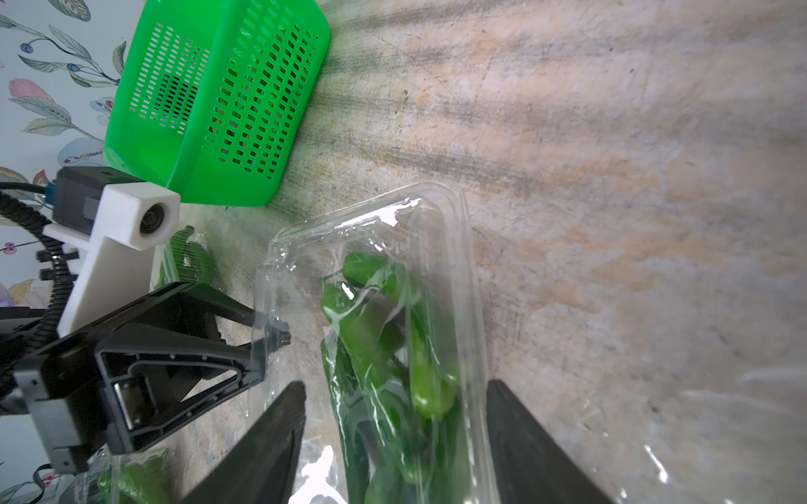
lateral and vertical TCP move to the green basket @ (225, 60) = left: 4.9 in, up: 4.2 in
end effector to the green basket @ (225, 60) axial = 6.9 in
